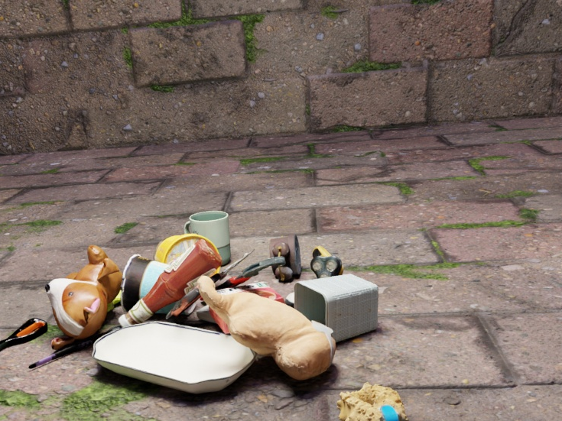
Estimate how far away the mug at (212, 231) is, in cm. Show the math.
Opposite edges: (222, 211), (223, 265)
Actual size parallel to the image plane ≈ 11.7 cm
Size in the image = √((223 - 222)² + (265 - 211)²) = 54 px
Focal length ≈ 700 px
Distance from the camera = focal length × actual size / size in the image = 700 × 11.7 / 54 = 151.7 cm
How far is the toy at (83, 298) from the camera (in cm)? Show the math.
Opposite edges: (51, 341), (121, 278)
Actual size parallel to the image plane ≈ 16.3 cm
Size in the image = √((121 - 51)² + (341 - 278)²) = 94 px
Distance from the camera = focal length × actual size / size in the image = 700 × 16.3 / 94 = 121.4 cm
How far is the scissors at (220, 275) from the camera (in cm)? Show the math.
Opposite edges: (166, 315), (251, 251)
Actual size parallel to the image plane ≈ 18.6 cm
Size in the image = √((251 - 166)² + (315 - 251)²) = 106 px
Distance from the camera = focal length × actual size / size in the image = 700 × 18.6 / 106 = 122.8 cm
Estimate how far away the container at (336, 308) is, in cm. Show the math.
Opposite edges: (294, 307), (377, 307)
Actual size parallel to the image plane ≈ 13.5 cm
Size in the image = 377 - 294 = 83 px
Distance from the camera = focal length × actual size / size in the image = 700 × 13.5 / 83 = 113.9 cm
